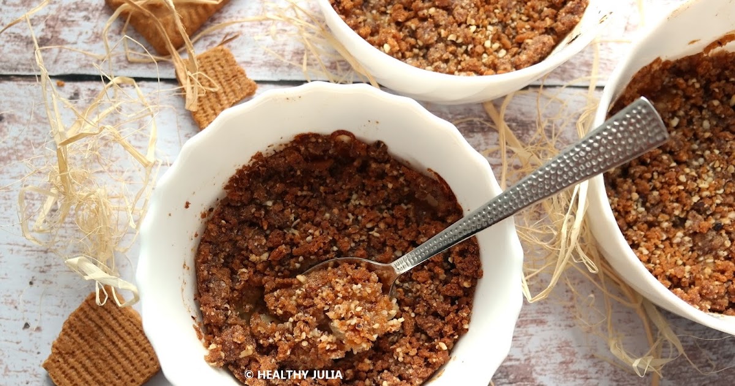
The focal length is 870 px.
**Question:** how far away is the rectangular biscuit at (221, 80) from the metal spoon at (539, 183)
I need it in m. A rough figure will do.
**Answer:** 0.12 m

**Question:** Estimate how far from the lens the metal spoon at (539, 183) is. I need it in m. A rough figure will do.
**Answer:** 0.23 m

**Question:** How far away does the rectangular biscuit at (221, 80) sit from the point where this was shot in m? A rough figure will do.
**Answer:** 0.30 m

